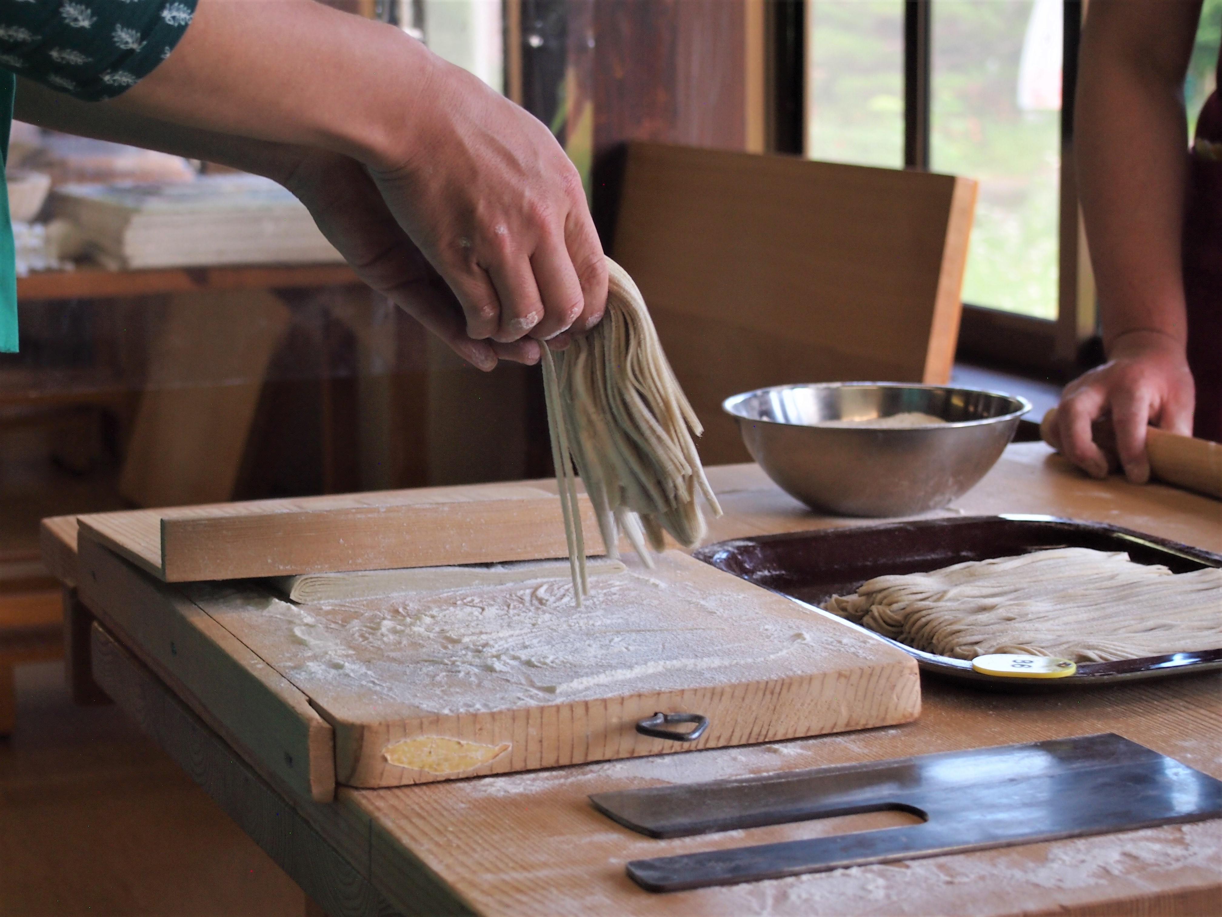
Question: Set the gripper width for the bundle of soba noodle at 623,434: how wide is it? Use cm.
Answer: 8.7 centimeters

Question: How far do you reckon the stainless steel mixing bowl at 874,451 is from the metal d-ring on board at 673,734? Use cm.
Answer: 47.6 centimeters

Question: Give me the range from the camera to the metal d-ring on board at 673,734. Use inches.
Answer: 42.8 inches

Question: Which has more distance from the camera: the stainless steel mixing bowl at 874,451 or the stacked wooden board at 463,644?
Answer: The stainless steel mixing bowl

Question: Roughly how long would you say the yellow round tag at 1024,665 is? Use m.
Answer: 0.057 meters

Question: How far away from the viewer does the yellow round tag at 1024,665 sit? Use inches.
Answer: 45.5 inches

